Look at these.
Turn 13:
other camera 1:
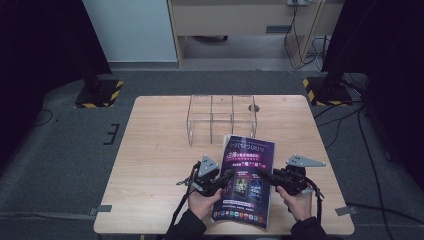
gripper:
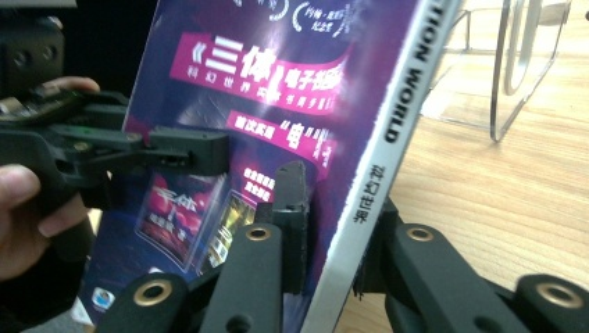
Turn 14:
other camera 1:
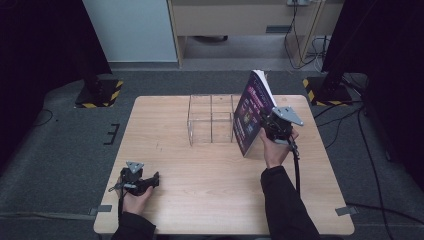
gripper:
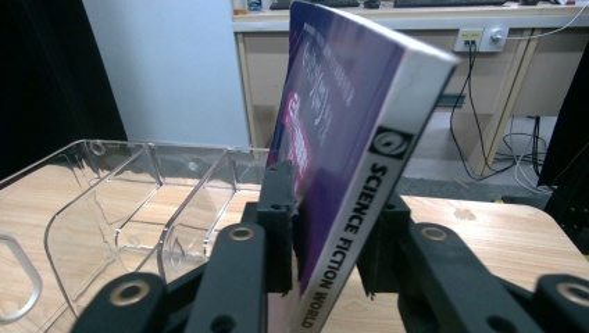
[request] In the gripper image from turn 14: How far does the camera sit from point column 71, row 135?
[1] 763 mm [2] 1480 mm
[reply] [2] 1480 mm
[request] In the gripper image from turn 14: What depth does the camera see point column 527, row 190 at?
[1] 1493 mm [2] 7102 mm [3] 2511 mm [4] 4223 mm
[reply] [1] 1493 mm
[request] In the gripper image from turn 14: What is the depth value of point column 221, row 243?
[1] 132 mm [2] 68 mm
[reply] [2] 68 mm
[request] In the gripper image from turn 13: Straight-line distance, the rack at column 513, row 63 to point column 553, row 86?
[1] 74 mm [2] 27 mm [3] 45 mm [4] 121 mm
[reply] [1] 74 mm
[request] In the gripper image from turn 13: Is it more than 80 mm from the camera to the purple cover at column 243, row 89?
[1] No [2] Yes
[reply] [2] Yes
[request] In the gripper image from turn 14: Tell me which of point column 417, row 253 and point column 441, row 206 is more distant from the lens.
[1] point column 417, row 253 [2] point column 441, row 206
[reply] [2] point column 441, row 206
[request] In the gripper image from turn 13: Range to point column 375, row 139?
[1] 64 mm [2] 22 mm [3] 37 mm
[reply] [1] 64 mm
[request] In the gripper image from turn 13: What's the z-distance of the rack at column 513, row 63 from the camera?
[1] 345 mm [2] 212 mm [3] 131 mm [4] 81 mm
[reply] [2] 212 mm
